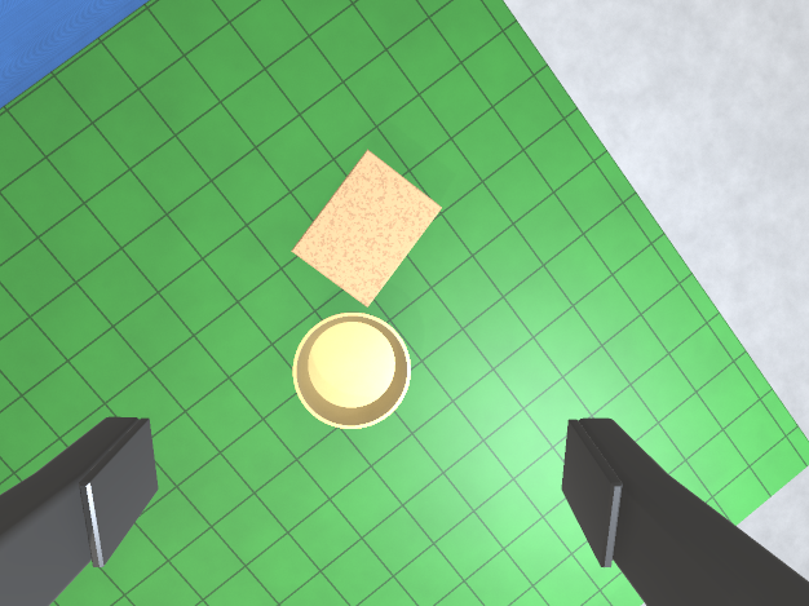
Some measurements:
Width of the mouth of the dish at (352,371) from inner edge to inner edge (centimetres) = 7.4
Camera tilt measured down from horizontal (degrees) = 82
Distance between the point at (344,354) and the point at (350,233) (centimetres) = 8.9
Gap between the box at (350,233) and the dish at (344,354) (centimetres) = 0.5
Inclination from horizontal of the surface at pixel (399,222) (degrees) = 0
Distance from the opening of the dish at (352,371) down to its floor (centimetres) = 2.2
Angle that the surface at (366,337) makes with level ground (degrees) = 0
